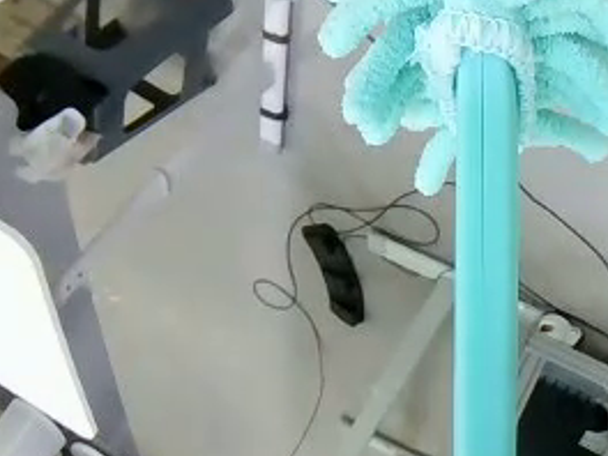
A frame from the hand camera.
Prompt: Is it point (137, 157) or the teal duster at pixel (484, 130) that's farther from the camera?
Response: point (137, 157)

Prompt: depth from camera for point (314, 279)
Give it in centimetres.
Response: 246.1cm

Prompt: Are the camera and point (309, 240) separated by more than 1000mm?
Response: yes

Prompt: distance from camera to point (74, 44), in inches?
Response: 68.9in

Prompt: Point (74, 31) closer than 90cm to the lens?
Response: no

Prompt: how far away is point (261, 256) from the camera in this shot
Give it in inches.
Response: 99.8in

